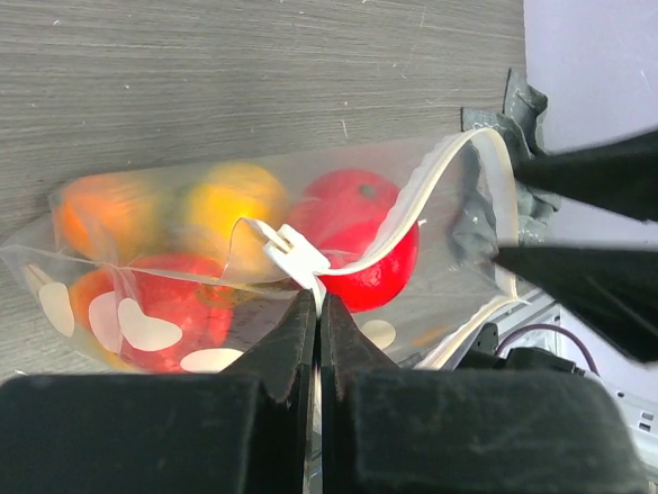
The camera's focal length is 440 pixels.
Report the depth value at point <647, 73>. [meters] About 0.600 m
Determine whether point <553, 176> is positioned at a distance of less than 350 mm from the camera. Yes
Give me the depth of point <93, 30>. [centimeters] About 29.5 cm
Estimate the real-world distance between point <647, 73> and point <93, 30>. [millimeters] About 671 mm
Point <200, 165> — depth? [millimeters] About 346 mm
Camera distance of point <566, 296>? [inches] About 7.8 in
